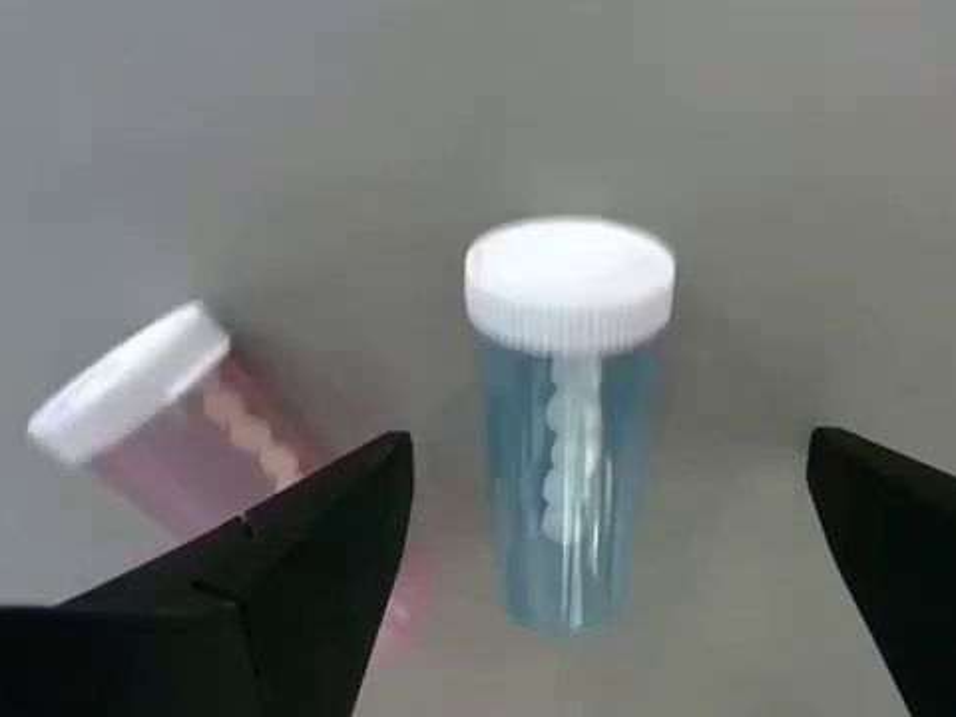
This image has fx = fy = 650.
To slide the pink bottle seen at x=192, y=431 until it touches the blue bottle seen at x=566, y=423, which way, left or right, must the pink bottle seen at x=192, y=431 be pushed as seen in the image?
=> right
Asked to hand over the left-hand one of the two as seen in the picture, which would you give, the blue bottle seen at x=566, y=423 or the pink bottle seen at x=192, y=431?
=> the pink bottle
